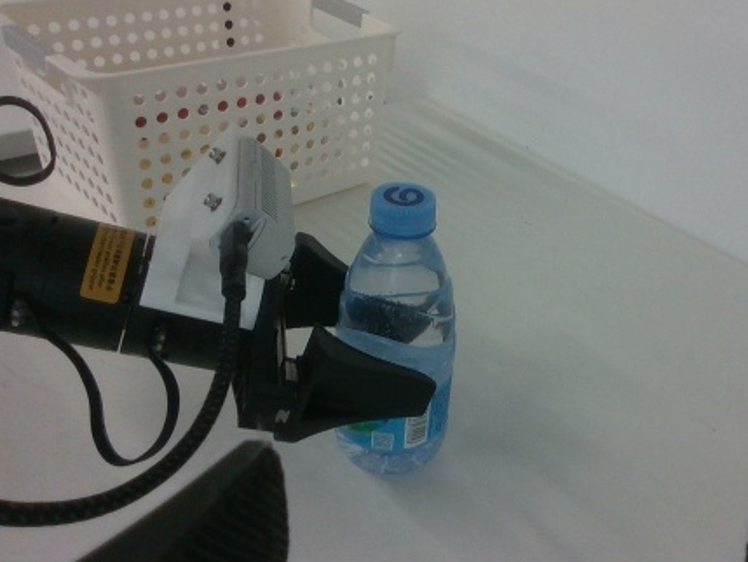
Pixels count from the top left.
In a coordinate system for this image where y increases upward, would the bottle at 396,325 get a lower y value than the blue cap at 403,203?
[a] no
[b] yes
[b]

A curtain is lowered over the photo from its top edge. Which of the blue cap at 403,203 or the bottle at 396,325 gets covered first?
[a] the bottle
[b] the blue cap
[b]

